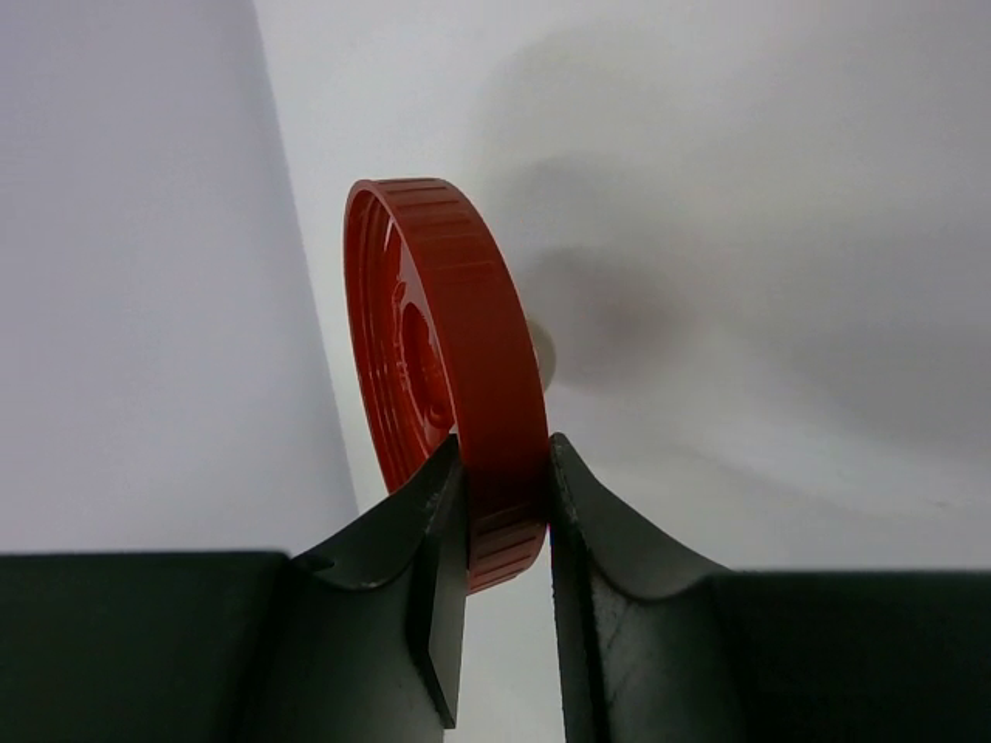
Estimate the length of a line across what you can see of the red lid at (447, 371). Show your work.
Physical size ≈ 9.7 cm
Endpoints: (405, 179), (495, 584)
Size in pixels = sqrt((495 - 405)^2 + (584 - 179)^2) = 415 px
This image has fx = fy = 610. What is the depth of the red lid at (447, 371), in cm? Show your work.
Depth = focal length * physical size / size in pixels = 610 * 9.7 / 415 = 14.3 cm
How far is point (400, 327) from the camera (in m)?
0.202
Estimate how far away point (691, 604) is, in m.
0.041
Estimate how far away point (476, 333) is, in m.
0.123
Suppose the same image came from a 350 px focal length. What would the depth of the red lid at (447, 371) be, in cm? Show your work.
Depth = focal length * physical size / size in pixels = 350 * 9.7 / 415 = 8.2 cm
